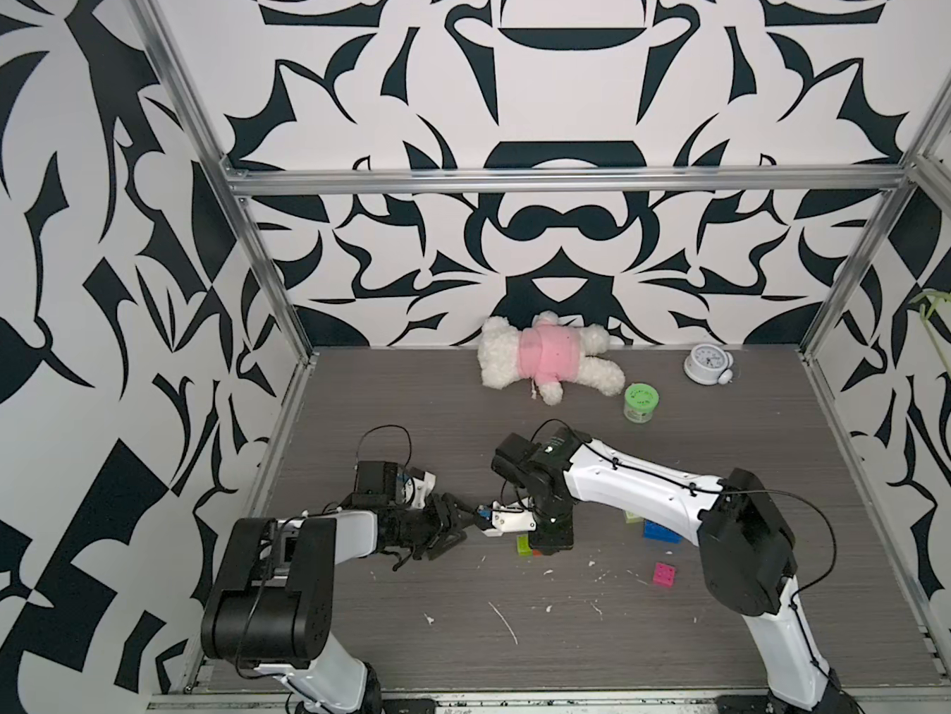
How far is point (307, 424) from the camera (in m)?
1.141
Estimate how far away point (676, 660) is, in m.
0.814
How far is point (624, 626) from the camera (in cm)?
85.2
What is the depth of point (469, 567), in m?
0.934
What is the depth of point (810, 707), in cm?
63.1
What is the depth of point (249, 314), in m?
1.061
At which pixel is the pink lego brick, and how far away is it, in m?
(663, 574), 0.879 m
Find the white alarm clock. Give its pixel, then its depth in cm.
(708, 364), 116.0 cm
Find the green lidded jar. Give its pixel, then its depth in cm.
(640, 399), 107.9 cm
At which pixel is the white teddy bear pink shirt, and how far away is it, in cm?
(546, 353), 109.8 cm
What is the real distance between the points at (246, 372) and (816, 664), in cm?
105.5
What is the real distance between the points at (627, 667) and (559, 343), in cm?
60.8
